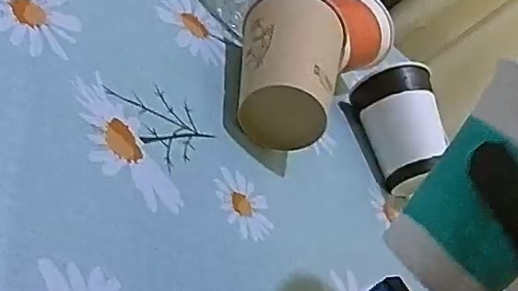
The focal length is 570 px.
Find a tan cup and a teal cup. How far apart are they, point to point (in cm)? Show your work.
Tan cup: at (292, 30), depth ≈ 32.7 cm
Teal cup: at (445, 235), depth ≈ 19.3 cm
Gap across the image ≈ 10.5 cm
Depth gap = 32.7 - 19.3 = 13.4 cm
Distance = √(gap across the image² + depth gap²) = √(10.5² + 13.4²) = 17.0 cm
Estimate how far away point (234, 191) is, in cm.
29.3
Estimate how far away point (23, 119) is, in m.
0.222
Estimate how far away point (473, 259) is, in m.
0.186
